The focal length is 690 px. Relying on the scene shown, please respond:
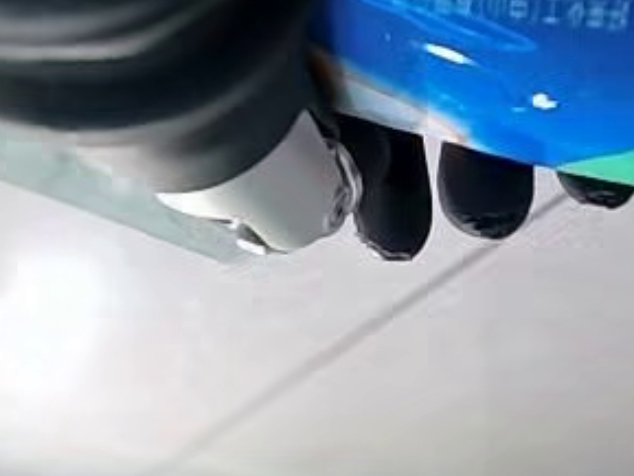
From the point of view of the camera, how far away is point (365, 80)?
83 mm

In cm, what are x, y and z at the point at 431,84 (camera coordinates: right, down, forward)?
(1.3, -1.7, 7.7)

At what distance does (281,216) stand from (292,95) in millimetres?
26

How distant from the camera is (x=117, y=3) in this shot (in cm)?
5.8

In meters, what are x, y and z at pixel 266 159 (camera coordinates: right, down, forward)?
(-0.006, -0.010, 0.088)

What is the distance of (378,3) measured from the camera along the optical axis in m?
0.075

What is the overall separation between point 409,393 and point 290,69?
871 mm

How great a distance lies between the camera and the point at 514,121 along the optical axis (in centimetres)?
7.5

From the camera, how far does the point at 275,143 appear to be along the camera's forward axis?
86 mm

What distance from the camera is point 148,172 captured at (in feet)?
0.287

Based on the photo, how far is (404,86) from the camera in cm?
8.0

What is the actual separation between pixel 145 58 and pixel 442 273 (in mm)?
671

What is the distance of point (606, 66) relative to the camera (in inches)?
2.55

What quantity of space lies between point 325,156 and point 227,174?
0.76 inches

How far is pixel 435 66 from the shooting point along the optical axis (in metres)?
0.075

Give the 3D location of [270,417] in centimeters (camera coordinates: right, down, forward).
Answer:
(-5.8, 23.8, 97.5)
